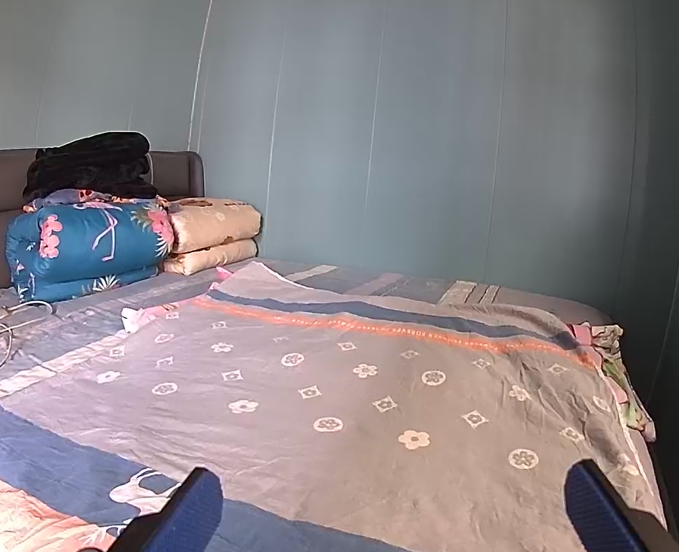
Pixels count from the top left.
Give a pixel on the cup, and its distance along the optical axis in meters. No cup in view.
Please tell me whether the spot at (x=302, y=13) or the spot at (x=581, y=272) is farther from the camera. spot at (x=302, y=13)
Give a pixel on the bed, and its distance along the optical axis in meters. (x=365, y=433), 0.6 metres
